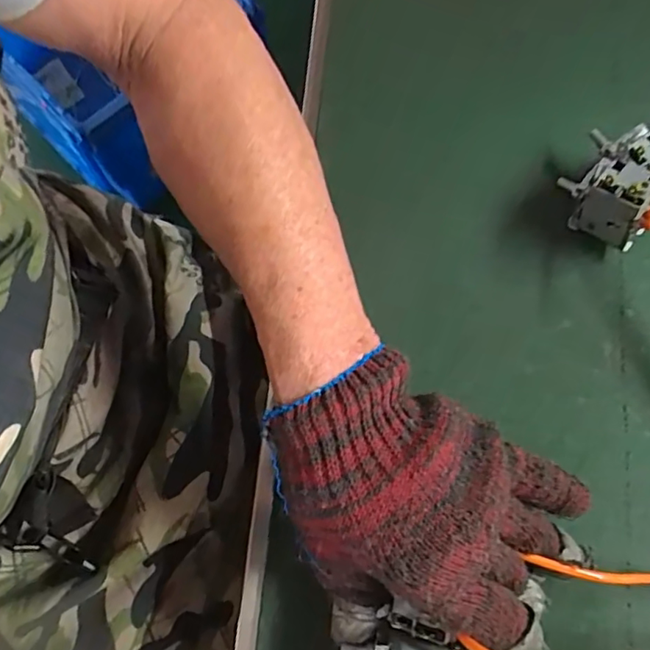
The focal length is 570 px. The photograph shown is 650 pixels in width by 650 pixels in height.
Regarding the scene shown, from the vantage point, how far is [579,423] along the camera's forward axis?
33.9 centimetres

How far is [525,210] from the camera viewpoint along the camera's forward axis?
15.40 inches

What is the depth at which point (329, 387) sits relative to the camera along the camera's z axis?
0.253m

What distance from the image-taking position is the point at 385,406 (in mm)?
259

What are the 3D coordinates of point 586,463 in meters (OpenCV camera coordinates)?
(0.154, 0.082, 0.330)

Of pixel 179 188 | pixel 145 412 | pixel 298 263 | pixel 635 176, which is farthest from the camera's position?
pixel 145 412

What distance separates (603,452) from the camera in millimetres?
332

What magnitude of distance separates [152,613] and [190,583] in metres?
0.035

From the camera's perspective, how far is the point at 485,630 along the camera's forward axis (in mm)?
238

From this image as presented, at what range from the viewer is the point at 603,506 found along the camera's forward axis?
319mm

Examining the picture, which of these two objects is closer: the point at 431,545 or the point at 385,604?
the point at 431,545

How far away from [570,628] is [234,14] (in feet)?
1.183

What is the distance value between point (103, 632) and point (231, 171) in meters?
0.308

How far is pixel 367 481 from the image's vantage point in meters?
0.243

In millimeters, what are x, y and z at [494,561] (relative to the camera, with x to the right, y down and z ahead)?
(77, 107, 248)

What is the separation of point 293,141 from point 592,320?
21.7 cm

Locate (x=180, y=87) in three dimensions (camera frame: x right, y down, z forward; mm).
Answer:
(-67, -109, 274)

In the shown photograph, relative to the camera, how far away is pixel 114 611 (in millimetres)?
356

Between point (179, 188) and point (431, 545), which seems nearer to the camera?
point (431, 545)

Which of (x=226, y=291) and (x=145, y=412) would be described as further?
(x=226, y=291)

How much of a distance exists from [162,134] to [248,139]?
0.047m

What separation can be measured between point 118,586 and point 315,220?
27.1 centimetres

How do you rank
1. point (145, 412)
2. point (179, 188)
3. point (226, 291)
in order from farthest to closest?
1. point (226, 291)
2. point (145, 412)
3. point (179, 188)
